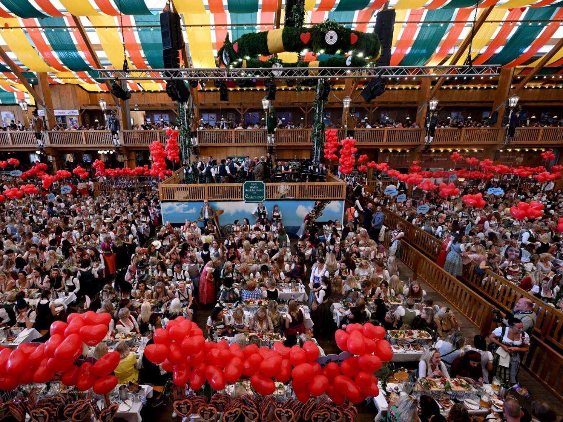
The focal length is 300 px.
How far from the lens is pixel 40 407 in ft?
11.0

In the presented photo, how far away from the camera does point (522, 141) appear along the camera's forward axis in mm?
19701

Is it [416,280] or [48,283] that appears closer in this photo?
[48,283]

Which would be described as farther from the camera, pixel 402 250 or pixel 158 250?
pixel 402 250

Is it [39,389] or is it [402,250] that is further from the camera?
[402,250]

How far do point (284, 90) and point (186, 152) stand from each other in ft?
34.2

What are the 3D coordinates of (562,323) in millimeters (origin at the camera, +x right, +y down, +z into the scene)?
(5133, 2089, 6299)

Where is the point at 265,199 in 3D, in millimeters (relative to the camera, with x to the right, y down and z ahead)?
(-759, -506, 12717)

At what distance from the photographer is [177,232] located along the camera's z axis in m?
10.0

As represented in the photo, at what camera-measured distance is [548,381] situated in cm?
582

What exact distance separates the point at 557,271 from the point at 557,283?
1205 mm

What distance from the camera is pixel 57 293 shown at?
6.02 metres

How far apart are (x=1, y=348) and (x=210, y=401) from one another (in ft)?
9.14

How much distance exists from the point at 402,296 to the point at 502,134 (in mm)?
17390

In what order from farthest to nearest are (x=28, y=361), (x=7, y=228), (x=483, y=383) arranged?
1. (x=7, y=228)
2. (x=483, y=383)
3. (x=28, y=361)

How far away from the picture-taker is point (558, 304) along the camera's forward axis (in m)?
6.93

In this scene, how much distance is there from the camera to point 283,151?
20473mm

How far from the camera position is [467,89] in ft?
71.5

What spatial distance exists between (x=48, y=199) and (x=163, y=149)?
6186mm

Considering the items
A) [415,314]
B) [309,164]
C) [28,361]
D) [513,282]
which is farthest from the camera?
[309,164]

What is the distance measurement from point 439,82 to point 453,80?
544 cm

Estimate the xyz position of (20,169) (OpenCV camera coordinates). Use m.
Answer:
(-19.67, -3.15, 20.44)

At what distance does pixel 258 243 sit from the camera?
8620 mm
